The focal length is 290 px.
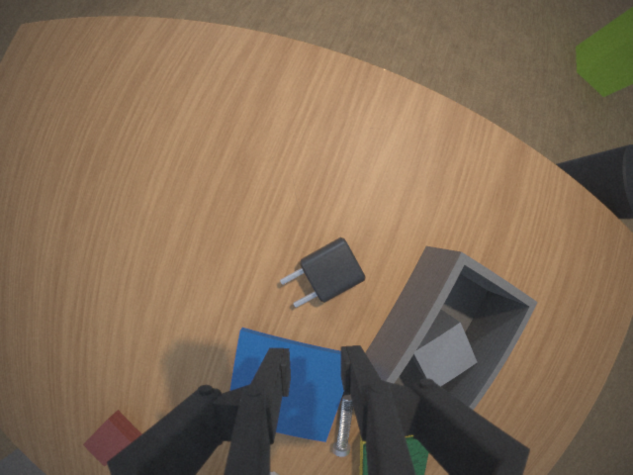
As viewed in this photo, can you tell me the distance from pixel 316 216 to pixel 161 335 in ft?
0.549

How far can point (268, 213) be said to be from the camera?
21.6 cm

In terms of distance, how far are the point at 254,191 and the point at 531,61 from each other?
1538 mm

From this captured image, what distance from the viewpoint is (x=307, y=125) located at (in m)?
0.214

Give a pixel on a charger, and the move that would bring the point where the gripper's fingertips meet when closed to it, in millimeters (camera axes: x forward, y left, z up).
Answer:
(328, 271), offset (73, -9, 32)

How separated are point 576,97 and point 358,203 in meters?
1.648

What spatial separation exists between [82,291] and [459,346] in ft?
1.085

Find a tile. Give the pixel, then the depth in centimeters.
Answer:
(307, 384), 21.2 centimeters

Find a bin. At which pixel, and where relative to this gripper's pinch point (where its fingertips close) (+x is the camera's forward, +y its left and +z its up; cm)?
[467,304], offset (9.3, -12.3, 0.0)

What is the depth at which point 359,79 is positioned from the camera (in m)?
0.212

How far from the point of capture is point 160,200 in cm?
21.7

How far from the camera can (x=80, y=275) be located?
0.722 feet

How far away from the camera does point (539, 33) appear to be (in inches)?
37.54

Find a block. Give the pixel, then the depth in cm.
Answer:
[444,350], 17.6 cm

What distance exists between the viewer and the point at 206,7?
976mm

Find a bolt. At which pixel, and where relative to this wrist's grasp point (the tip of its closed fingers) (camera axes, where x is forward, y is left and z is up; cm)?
(344,427), offset (8.8, -2.4, -10.4)

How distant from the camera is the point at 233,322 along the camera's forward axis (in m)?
0.219

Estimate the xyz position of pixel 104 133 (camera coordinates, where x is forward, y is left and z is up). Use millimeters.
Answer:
(216, 201, 99)

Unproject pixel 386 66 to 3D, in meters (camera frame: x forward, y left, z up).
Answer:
(0.977, -0.268, 0.656)
